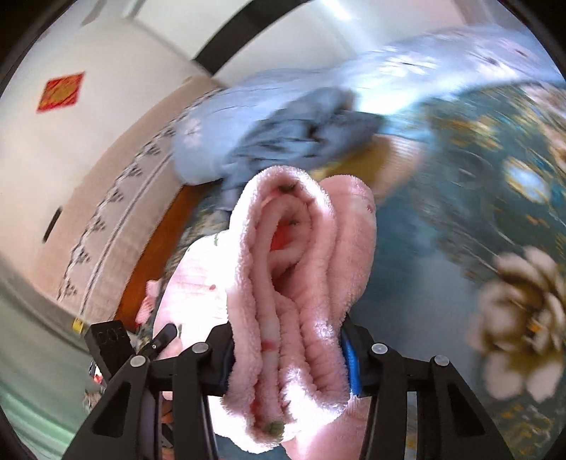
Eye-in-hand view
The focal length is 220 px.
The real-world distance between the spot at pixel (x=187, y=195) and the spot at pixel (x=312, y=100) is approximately 88.7 centimetres.
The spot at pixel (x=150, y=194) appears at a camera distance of 89.2 centimetres.
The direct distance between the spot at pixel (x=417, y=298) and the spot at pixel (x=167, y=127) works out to 136.7 centimetres.
